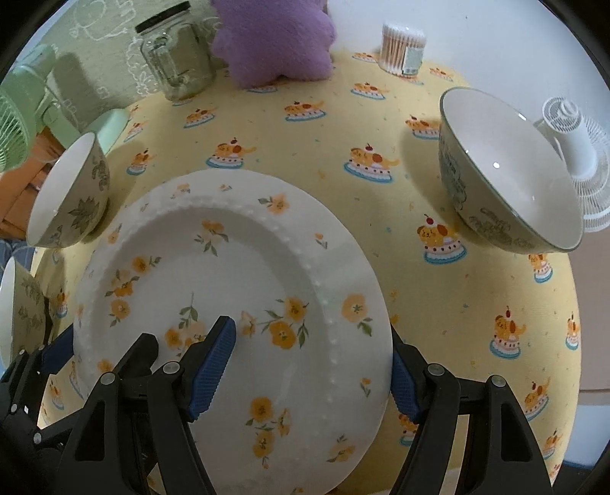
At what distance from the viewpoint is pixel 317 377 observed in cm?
9.7

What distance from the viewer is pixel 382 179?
0.156m

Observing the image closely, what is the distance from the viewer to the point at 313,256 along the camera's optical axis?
107 mm

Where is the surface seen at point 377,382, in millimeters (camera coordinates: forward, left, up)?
(86, -31, -51)

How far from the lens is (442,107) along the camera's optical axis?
8.9cm

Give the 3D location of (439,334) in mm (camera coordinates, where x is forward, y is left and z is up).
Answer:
(119, -81, -44)

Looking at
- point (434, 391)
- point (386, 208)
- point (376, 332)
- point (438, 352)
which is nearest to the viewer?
point (434, 391)

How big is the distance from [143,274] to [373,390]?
0.153 meters

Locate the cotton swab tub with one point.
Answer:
[403, 48]

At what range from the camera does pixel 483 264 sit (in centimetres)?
13.0

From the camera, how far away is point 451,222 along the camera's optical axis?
14.1 centimetres

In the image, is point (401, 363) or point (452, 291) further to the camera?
point (452, 291)

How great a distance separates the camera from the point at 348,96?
7.59 inches

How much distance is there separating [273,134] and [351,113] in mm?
75

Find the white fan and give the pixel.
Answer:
(576, 152)

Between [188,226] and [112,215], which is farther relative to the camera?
[112,215]

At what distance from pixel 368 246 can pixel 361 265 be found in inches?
1.62

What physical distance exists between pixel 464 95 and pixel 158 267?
235 millimetres

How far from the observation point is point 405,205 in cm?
14.8
